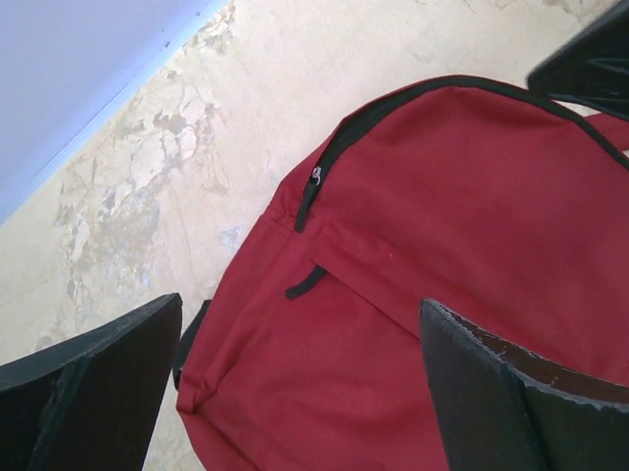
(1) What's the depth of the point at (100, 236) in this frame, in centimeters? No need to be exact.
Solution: I'd say 49 cm.
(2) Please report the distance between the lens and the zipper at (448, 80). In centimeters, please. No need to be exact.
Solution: The depth is 33 cm.
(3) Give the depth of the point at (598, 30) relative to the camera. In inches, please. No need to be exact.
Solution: About 6 in from the camera.
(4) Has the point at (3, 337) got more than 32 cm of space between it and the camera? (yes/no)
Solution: yes
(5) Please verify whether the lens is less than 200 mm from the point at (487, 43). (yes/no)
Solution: no
